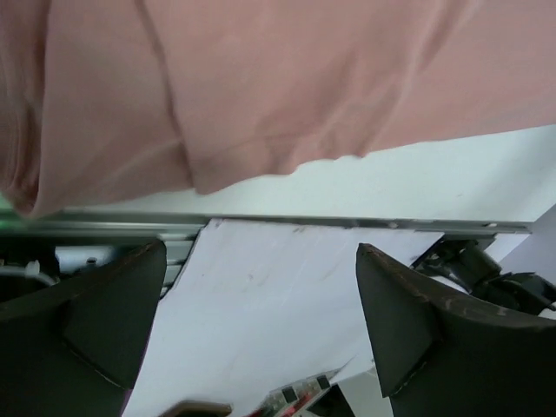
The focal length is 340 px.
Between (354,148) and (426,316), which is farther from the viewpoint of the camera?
(354,148)

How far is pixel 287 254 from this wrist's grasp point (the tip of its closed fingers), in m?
0.197

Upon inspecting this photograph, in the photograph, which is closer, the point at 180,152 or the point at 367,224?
the point at 180,152

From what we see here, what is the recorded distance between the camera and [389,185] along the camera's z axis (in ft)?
1.121

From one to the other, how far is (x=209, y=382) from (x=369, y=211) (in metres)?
0.359

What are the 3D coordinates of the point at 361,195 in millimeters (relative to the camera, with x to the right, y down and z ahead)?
(88, -16, 331)

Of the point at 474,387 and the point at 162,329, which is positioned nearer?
the point at 474,387

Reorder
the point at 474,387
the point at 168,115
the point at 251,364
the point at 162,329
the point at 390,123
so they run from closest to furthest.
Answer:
the point at 474,387
the point at 168,115
the point at 390,123
the point at 162,329
the point at 251,364

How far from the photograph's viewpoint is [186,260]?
282 millimetres

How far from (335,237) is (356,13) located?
0.220m

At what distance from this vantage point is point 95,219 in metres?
0.214

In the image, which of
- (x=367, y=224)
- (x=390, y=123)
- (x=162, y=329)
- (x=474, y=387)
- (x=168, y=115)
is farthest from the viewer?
(x=367, y=224)

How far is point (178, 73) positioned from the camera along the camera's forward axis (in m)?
0.175

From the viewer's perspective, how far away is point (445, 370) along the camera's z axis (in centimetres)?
7.2

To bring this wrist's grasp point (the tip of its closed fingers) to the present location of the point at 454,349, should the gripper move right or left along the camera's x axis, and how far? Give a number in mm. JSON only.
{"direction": "right", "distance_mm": 42}

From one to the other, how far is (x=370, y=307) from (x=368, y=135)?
181mm

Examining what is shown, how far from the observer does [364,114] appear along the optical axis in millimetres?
255

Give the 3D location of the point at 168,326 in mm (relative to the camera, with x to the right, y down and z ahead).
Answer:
(-103, 114, 338)

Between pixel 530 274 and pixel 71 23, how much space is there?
61.6cm

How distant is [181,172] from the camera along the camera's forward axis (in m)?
0.218

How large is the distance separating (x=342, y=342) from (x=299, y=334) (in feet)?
0.650

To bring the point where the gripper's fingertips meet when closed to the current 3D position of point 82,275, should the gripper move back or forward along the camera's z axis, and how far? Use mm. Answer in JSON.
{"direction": "back", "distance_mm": 46}

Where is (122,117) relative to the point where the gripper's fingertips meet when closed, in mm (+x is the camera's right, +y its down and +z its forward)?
(-72, -66, 28)

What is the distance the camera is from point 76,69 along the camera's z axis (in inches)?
6.03

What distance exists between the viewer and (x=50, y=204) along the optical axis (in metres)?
0.186

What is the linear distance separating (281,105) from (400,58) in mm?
92

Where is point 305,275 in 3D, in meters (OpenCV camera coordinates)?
(0.039, 0.074, 0.396)
